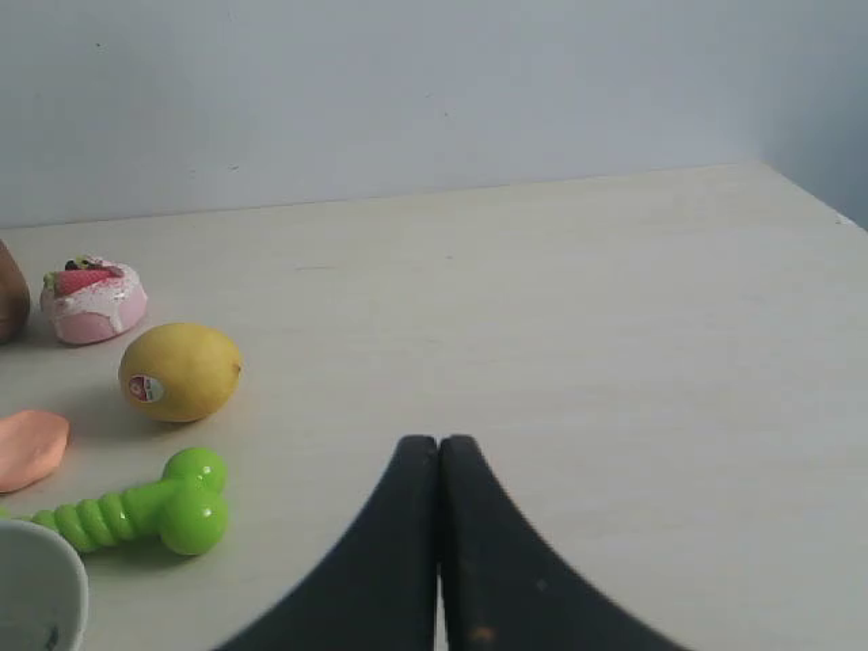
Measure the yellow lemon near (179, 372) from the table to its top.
0.057 metres
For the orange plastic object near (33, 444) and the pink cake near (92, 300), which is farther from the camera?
the pink cake
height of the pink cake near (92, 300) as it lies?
0.048 metres
